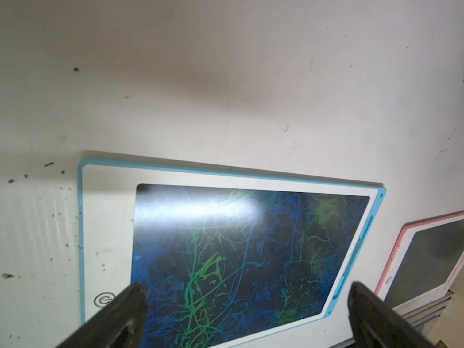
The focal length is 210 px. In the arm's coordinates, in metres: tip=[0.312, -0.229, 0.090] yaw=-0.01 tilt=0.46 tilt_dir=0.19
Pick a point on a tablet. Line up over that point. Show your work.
Tablet: at (231, 248)
Spot straight below the gripper: (204, 212)
Offset right in the picture: about 0.021 m
Offset up in the picture: about -0.039 m
Picture right, in the arm's axes = (cos(yaw), sin(yaw)) = (cos(-0.01), sin(-0.01)) = (1.000, -0.010)
Picture up, in the arm's axes = (-sin(yaw), cos(yaw)) = (0.010, 1.000)
Move = offset right * picture right + offset up * picture up = 0.021 * (1.000, -0.010) + (-0.039) * (0.010, 1.000) = (0.021, -0.039) m
Goal = tip + move = (0.312, -0.229) + (0.021, -0.039) = (0.333, -0.268) m
Distance to move = sqrt(0.021^2 + (-0.039)^2) = 0.044 m
Lined up to begin with (within 0.02 m)? 0.044 >= 0.02, so no
